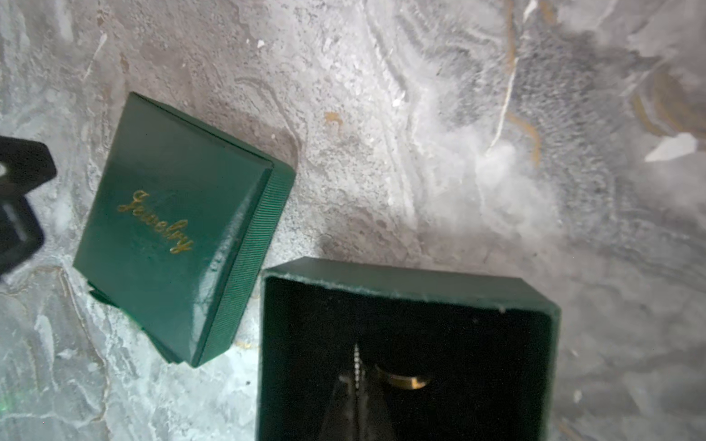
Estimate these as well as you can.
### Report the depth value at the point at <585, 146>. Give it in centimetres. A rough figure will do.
10

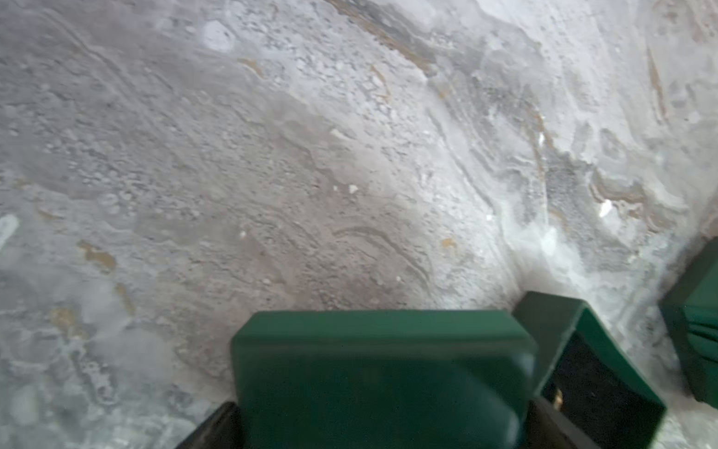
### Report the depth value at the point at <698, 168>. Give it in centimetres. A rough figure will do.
21

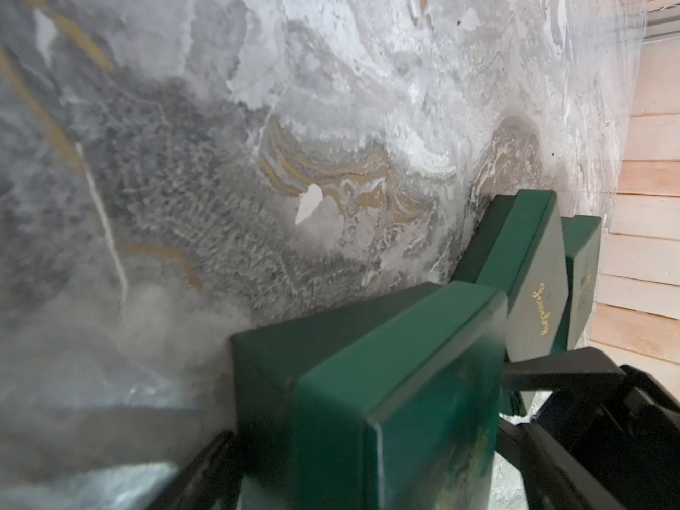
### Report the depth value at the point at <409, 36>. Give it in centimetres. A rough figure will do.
12

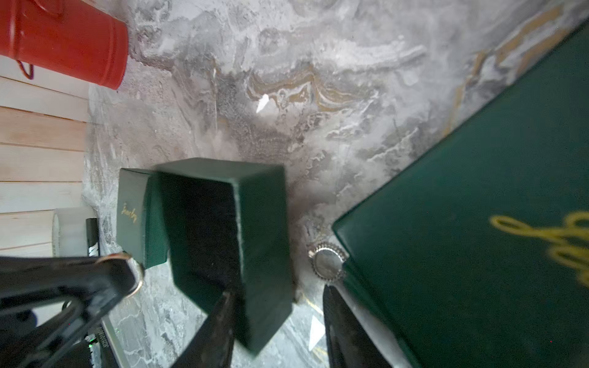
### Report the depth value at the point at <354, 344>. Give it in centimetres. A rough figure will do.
6

